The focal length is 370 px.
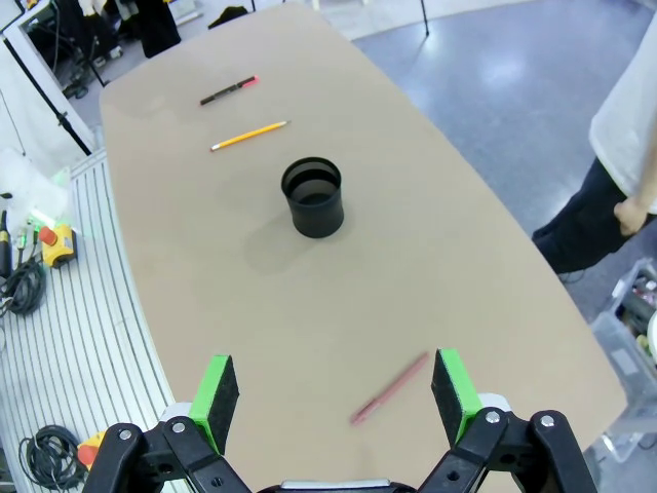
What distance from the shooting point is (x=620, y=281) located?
4.176ft

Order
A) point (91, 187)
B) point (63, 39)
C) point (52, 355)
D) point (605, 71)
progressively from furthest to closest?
point (63, 39)
point (605, 71)
point (91, 187)
point (52, 355)

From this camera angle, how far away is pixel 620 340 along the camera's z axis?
3.818ft

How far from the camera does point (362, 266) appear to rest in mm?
551

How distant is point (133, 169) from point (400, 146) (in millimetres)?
519

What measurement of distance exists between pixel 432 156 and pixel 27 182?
2.935 ft

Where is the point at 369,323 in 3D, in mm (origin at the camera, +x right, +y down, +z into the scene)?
(56, 91, 517)

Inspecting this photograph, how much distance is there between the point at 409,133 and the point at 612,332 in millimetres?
1260

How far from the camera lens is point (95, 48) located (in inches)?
87.43

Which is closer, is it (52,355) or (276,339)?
(276,339)

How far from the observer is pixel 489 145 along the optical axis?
1.759 metres

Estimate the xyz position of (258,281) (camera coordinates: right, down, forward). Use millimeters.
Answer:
(-106, 35, 555)

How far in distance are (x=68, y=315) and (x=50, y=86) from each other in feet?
5.058

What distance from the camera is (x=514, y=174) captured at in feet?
5.505

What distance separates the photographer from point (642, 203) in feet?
2.057

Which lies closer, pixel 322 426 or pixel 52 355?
pixel 322 426

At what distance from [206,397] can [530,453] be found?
0.103 m

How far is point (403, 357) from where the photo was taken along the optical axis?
1.624 feet

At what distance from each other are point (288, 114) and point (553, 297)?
0.571 m

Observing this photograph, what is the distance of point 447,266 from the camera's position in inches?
21.27

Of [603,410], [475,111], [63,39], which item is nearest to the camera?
[603,410]

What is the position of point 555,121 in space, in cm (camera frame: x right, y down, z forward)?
(132.7, -79.9, 180.2)

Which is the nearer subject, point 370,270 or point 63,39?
point 370,270
